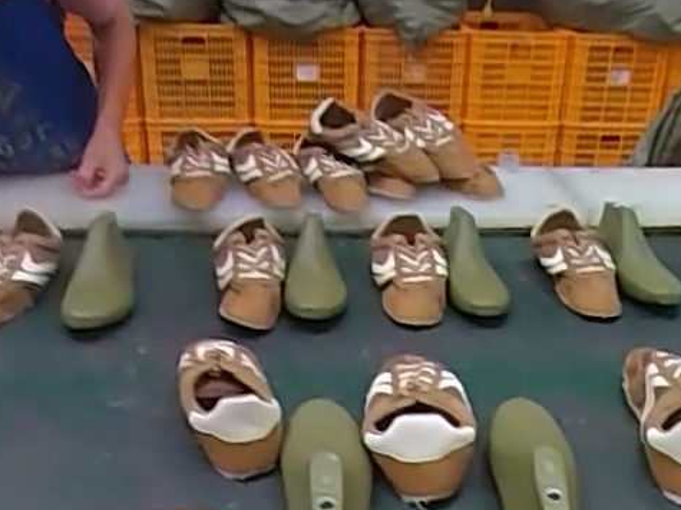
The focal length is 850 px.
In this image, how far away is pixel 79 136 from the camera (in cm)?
145.8

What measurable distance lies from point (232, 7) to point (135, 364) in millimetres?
2028

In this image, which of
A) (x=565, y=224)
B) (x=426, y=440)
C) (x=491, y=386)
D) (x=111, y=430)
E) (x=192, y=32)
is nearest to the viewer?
(x=426, y=440)

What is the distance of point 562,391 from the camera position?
3.182 feet

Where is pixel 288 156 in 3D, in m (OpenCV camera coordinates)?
(-0.083, -0.160, 1.392)

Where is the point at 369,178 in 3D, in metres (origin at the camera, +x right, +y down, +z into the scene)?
(0.048, -0.128, 1.420)

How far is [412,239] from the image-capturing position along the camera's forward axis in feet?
3.980

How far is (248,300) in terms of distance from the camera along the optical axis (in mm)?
1088

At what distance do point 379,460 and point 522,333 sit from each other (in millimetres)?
366

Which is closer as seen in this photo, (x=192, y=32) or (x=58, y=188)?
(x=58, y=188)

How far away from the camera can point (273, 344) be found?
1.038 meters

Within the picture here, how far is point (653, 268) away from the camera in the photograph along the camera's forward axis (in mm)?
1213

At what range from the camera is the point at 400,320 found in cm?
111.4

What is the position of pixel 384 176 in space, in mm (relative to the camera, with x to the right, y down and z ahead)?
(72, -127, 1379)

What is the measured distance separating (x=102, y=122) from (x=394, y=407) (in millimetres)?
910

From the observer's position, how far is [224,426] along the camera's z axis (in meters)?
0.814

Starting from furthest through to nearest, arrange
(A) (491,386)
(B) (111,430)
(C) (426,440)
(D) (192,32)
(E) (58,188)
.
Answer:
1. (D) (192,32)
2. (E) (58,188)
3. (A) (491,386)
4. (B) (111,430)
5. (C) (426,440)

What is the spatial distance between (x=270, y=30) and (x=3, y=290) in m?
1.966

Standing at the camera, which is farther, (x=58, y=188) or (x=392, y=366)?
(x=58, y=188)

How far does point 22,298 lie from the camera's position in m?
1.086

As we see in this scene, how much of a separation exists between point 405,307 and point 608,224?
1.261 ft

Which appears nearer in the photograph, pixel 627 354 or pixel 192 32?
pixel 627 354

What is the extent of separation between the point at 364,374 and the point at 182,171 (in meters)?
0.565
